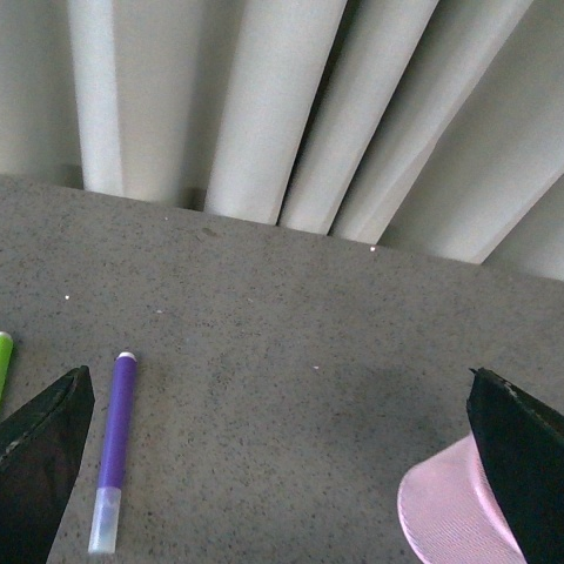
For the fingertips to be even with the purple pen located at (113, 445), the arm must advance 14.0 cm.
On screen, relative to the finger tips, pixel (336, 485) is lower.
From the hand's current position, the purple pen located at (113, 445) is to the left.
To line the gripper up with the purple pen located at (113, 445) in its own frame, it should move 8.9 cm left and 17.7 cm down.
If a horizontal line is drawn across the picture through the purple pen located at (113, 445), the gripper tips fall above it.
